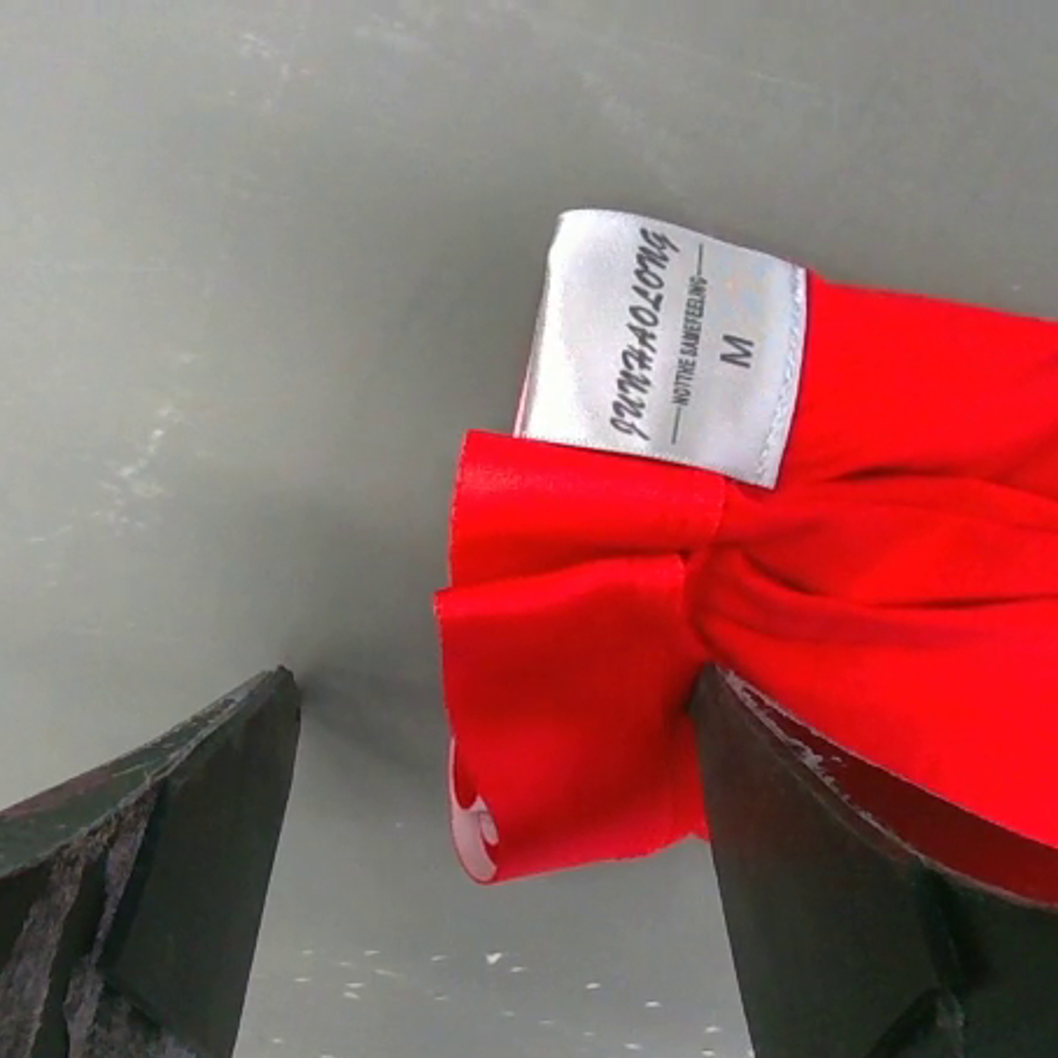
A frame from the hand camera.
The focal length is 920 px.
The distance from the red cloth at (996, 576) to the white tag at (665, 360) is 60 mm.
Width-wise, the white tag comes in at 36 mm.
Relative to the camera, the red cloth sits at a depth of 134 mm.
From where the picture was taken, the white tag is about 122 mm away.
